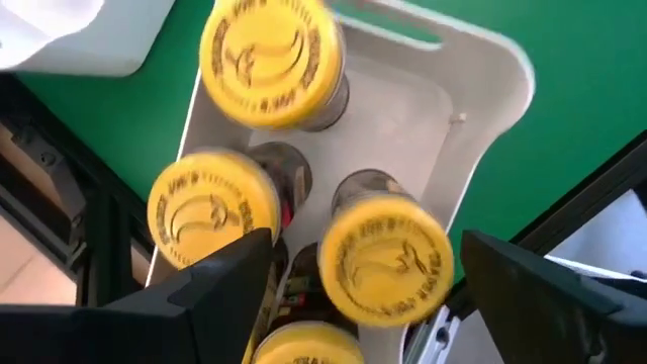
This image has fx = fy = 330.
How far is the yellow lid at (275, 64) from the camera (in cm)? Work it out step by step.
Actual size ≈ 4.8 cm
Edge pixels: (200, 64), (341, 64)
Size in the image = 341 − 200 = 141 px
Depth = focal length × actual size / size in the image = 330 × 4.8 / 141 = 11.2 cm
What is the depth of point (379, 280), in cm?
10.7
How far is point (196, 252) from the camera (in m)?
0.12
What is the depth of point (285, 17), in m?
0.10
